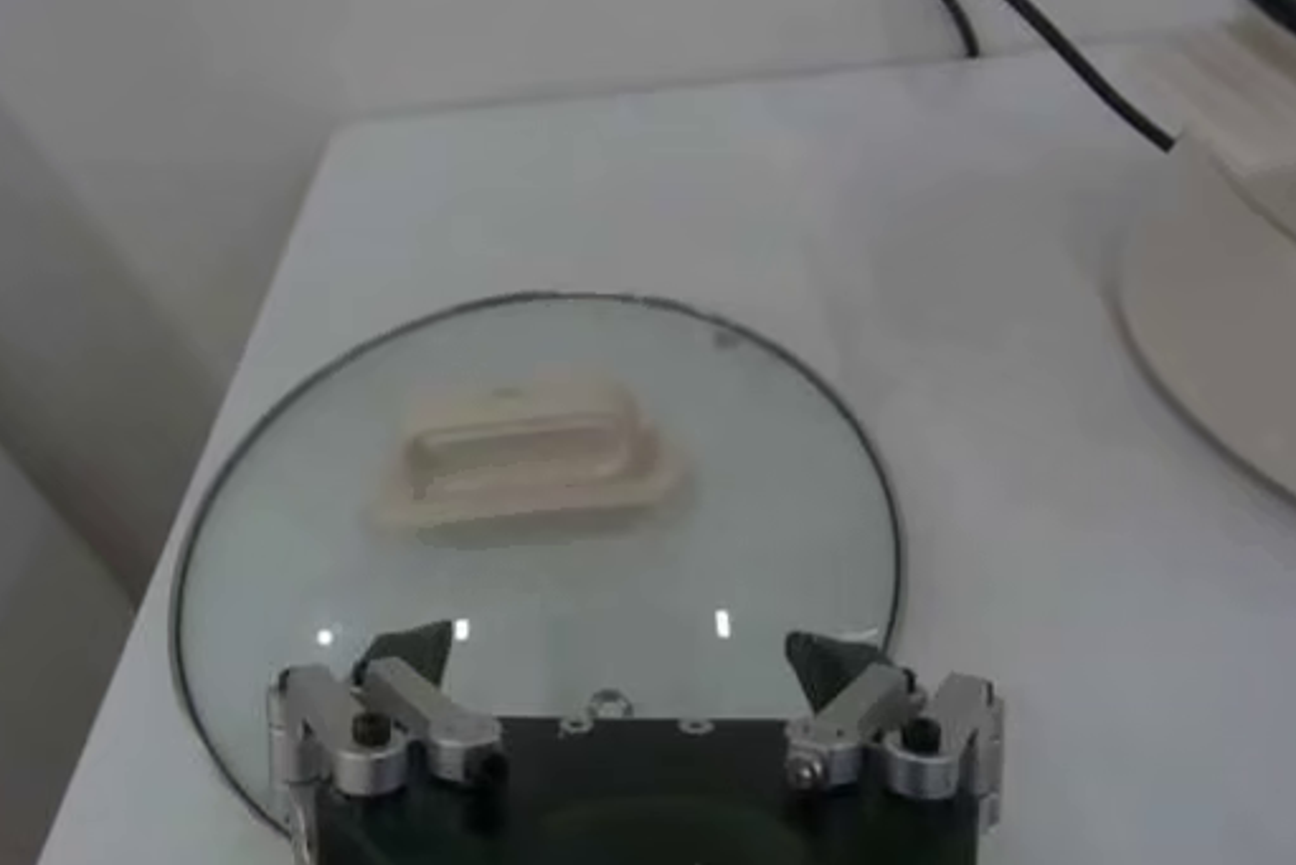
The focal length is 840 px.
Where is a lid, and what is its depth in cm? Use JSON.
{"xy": [632, 612], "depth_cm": 30.2}
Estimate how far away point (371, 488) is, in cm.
34.9
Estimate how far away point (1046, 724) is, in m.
0.266
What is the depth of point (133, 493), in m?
0.852
